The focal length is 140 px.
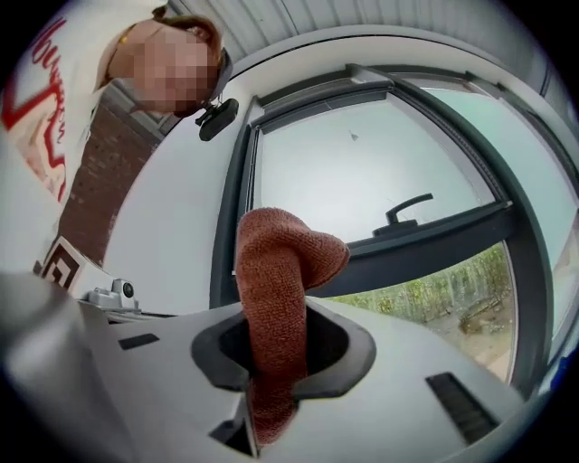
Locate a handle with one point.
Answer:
(403, 202)

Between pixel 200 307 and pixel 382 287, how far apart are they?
39.9 cm

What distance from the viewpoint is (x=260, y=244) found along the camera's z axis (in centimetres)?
7.1

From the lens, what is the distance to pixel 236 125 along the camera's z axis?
627mm

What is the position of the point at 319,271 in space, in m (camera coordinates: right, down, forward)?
(0.021, 0.030, 0.089)

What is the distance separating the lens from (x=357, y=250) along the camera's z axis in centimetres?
25.7

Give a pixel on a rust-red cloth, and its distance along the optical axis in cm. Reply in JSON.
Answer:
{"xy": [276, 298], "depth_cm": 6.4}

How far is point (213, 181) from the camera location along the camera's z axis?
0.412 m

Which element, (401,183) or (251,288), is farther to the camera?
(401,183)

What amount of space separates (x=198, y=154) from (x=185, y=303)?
42.2 centimetres

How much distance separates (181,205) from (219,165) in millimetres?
248

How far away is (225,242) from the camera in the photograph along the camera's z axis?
1.152ft

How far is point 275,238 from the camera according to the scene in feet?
0.239

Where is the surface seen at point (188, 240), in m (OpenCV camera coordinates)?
(-0.241, 0.029, 0.286)

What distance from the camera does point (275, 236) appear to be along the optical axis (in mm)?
73

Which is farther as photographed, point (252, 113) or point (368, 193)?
point (252, 113)

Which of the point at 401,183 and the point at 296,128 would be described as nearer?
the point at 401,183

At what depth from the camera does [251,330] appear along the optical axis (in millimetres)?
65

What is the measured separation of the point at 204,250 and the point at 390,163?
0.618 meters
